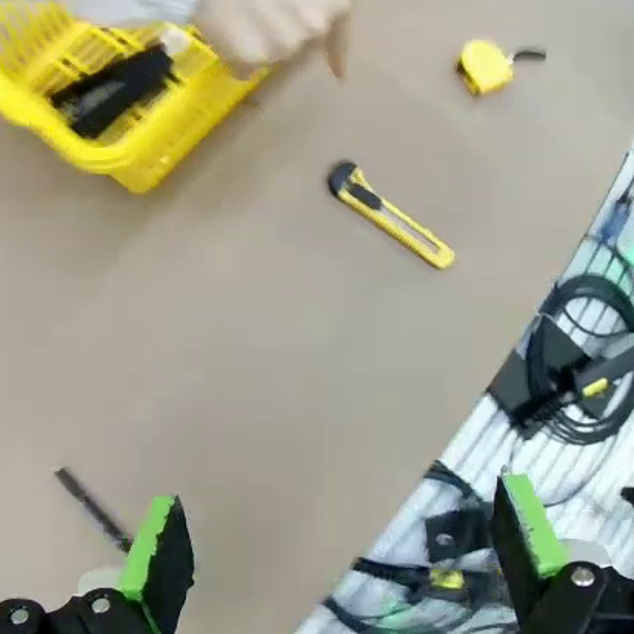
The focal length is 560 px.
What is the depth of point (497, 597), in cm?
63.1
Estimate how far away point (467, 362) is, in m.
0.528
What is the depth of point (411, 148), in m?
0.537
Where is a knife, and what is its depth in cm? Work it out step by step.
Location: (391, 214)
Endpoints: (331, 168), (444, 268)
Size in pixels = √((444 - 331)² + (268 - 168)²) = 151 px
Actual size ≈ 14.4 cm
Distance = focal length × actual size / size in pixels = 560 × 14.4 / 151 = 53.4 cm
